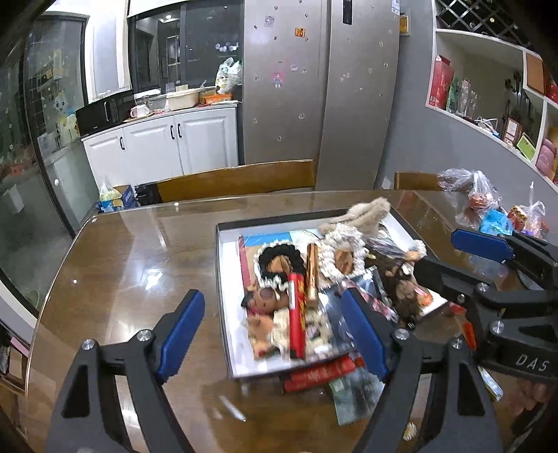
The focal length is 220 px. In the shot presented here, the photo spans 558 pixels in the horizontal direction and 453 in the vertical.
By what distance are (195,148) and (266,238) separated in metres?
1.40

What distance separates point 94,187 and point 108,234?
187.6 centimetres

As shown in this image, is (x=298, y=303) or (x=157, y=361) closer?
(x=157, y=361)

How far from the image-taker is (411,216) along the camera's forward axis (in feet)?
1.33

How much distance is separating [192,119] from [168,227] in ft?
4.18

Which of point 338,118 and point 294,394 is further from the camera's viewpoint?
point 338,118

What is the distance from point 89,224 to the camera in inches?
14.27

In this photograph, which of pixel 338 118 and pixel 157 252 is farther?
pixel 338 118

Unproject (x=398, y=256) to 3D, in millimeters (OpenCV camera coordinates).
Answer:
(158, 29, 237)

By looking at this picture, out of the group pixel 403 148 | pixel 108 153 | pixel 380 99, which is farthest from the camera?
pixel 108 153

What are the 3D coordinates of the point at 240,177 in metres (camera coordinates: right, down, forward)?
(-0.083, -0.139, 0.516)

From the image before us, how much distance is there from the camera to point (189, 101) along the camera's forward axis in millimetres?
1266

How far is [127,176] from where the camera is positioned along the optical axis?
1434mm

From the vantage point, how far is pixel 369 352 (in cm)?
7.2

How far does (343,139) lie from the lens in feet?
3.76

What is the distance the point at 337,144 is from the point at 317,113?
0.24m

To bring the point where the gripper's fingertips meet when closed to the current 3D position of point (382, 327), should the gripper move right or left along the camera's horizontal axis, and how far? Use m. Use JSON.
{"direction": "right", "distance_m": 0.046}

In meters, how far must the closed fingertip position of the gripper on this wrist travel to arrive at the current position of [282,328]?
0.07

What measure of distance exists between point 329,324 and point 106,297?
0.31 metres

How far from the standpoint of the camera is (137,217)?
382 mm

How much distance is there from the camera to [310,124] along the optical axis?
1070 mm

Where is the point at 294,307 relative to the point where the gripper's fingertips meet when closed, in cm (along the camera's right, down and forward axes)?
(1.9, 2.9, 4.6)

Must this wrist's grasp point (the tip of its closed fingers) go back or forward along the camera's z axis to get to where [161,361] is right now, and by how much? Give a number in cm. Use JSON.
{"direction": "back", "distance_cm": 6.9}

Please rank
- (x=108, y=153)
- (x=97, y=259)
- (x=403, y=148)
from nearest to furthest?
1. (x=97, y=259)
2. (x=403, y=148)
3. (x=108, y=153)

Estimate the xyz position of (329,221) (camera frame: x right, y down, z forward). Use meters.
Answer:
(0.090, -0.020, 0.336)

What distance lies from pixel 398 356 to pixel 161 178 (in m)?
1.81

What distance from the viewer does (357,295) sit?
0.10 meters
